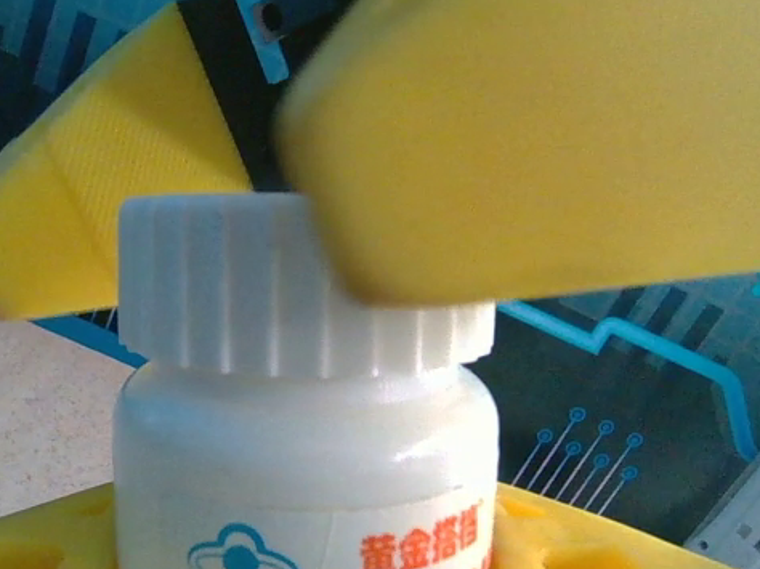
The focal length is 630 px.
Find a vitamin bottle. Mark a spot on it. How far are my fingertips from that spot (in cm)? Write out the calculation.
Where the fingertips would meet: pixel (300, 513), depth ≈ 9.3 cm
Vitamin bottle: pixel (308, 462), depth ≈ 5.6 cm
Ahead = object depth − fingertip depth = 5.6 − 9.3 = -3.7 cm
Right of the fingertips ≈ 0.0 cm
Down from the fingertips ≈ -1.8 cm
Distance = √(ahead² + right² + down²) = √((-3.7)² + 0.0² + (-1.8)²) = 4.1 cm
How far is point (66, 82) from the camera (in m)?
0.63
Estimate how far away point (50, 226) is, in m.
0.10
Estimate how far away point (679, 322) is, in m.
0.65
